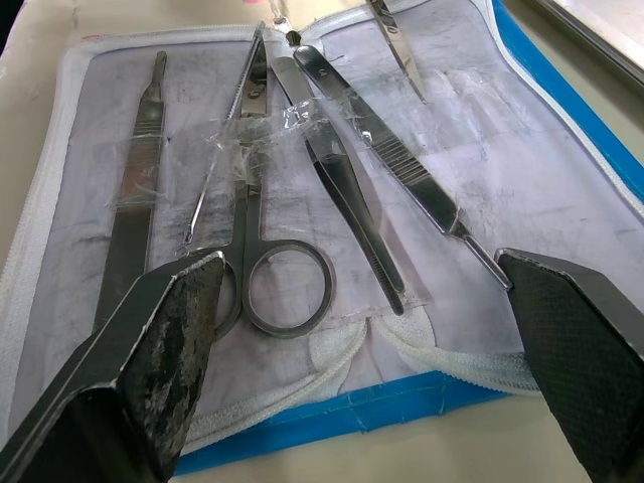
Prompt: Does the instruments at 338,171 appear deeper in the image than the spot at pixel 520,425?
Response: Yes.

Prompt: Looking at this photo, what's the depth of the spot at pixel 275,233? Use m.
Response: Approximately 0.109 m.

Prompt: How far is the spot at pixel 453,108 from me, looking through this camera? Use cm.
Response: Approximately 13.0 cm.

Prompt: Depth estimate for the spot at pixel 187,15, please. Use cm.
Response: Approximately 17.8 cm.

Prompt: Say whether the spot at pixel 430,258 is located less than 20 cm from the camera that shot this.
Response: Yes.

